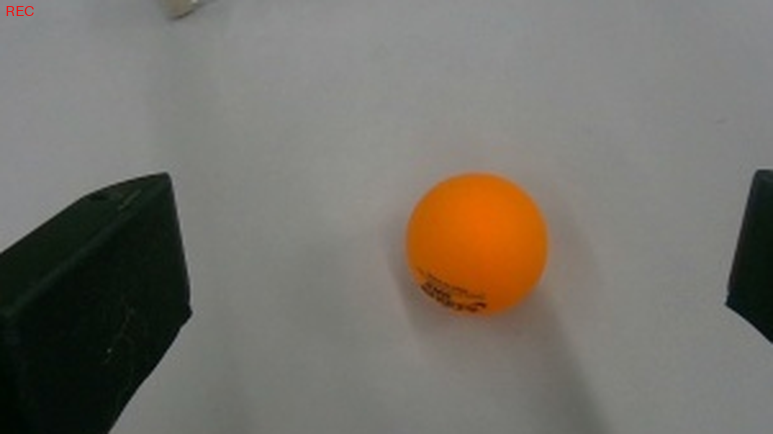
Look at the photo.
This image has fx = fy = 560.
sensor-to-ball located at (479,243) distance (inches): 6
